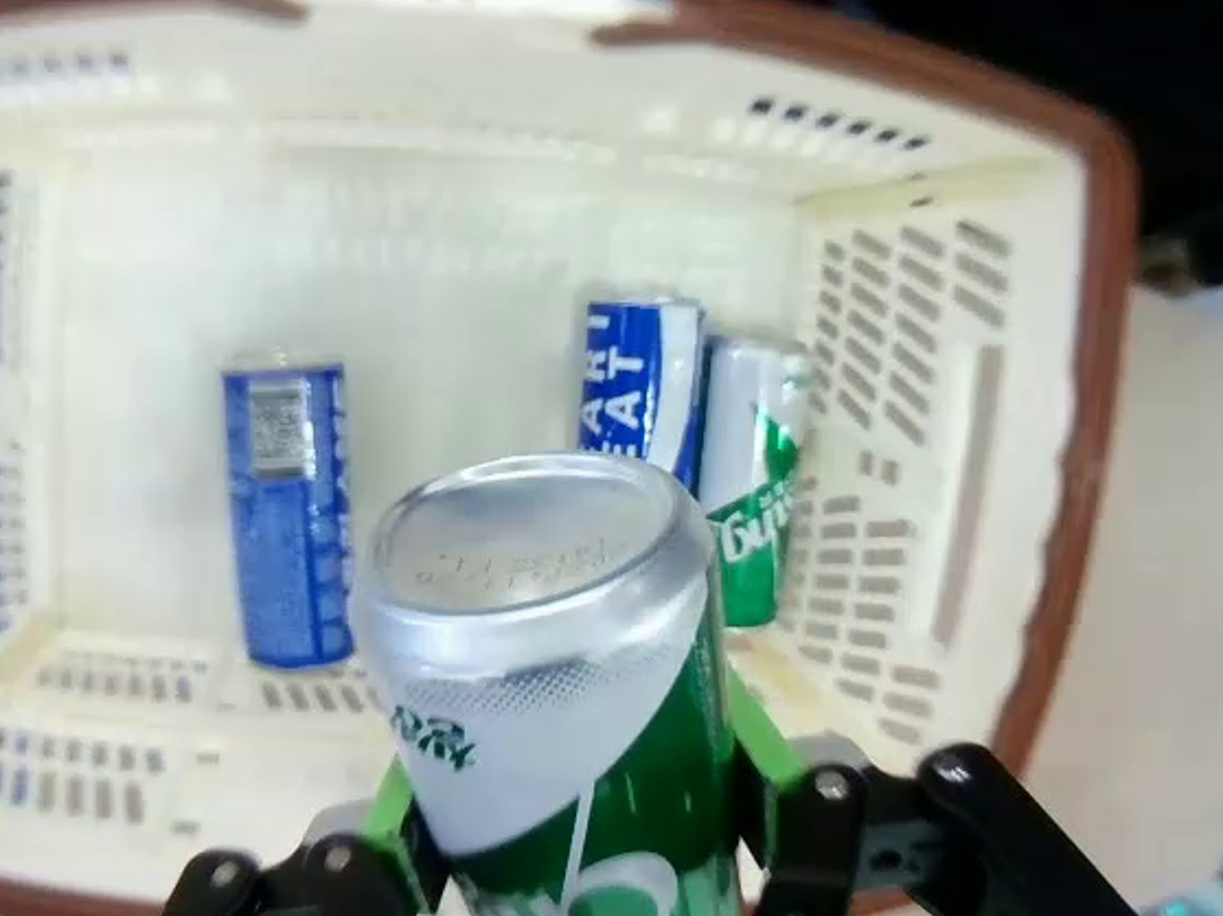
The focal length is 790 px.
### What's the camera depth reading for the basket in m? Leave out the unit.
0.233

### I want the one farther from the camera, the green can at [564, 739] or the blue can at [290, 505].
blue can

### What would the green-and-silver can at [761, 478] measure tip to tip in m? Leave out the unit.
0.131

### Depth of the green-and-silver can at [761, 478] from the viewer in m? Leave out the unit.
0.334

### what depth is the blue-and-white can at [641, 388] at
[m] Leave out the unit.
0.315

